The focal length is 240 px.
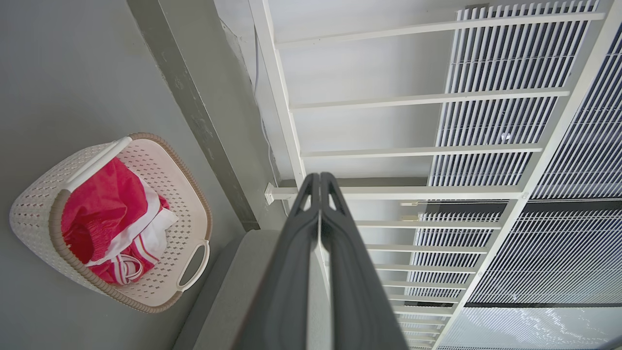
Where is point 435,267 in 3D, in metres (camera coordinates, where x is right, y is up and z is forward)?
(0.622, -0.503, 1.172)

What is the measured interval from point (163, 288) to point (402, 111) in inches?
36.90

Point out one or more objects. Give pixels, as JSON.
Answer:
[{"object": "basket", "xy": [33, 204]}]

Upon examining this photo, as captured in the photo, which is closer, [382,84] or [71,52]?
[71,52]

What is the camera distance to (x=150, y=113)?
55.5 centimetres

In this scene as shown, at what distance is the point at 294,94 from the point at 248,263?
2.167ft

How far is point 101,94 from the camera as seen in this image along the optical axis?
44.3cm

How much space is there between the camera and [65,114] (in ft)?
1.252

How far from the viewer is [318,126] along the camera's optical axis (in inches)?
41.43

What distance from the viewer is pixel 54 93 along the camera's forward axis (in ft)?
1.201

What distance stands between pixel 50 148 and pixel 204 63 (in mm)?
405

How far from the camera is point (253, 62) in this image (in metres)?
0.890

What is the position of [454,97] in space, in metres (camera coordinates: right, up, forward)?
(0.397, 0.194, 0.652)

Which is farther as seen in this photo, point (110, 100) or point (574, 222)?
point (574, 222)

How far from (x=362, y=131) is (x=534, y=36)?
1.980 ft

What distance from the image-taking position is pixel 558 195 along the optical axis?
93.9 centimetres

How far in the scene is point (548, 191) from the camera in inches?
36.69

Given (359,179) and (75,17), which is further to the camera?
(359,179)
